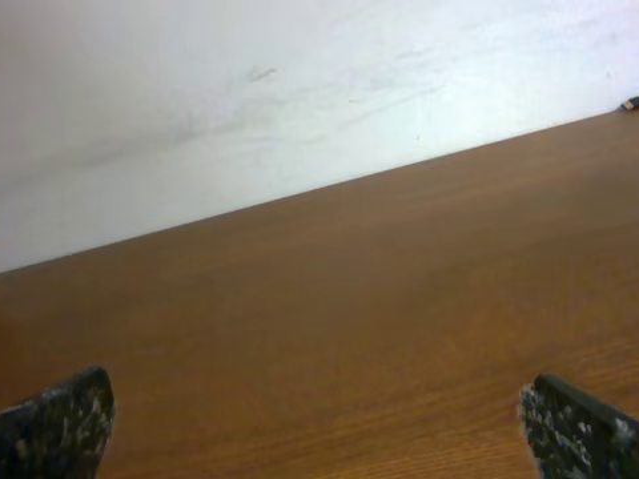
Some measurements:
How far away does pixel 96,178 sit from the point where this was shot? Tell me briefly.
Looks like 24.0in.

What distance is pixel 603,327 from the camera at? Tell me briefly.
I'd estimate 11.5in.

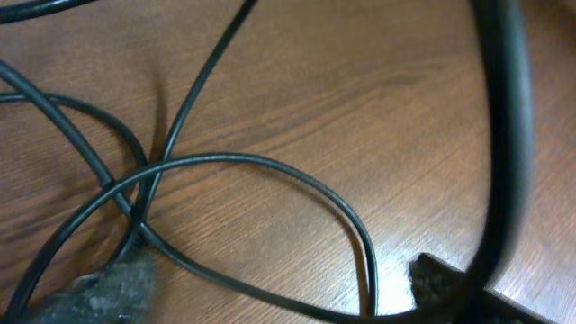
How far away does pixel 439,222 sit from the point where this was shot? Tell me briefly.
Looks like 8.8in.

What distance is pixel 456,170 from the camera at? Tell me briefly.
I'd estimate 9.9in.

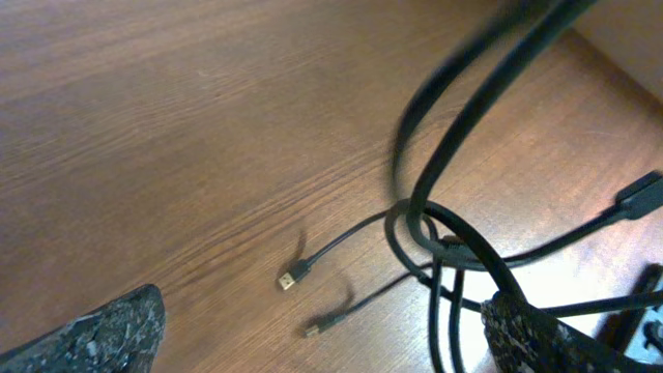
How far away does pixel 617,252 sit from the point where this was shot? Tell me briefly.
Looks like 17.8in.

What distance is pixel 338,201 from the camera at? Tell me briefly.
I'd estimate 15.0in.

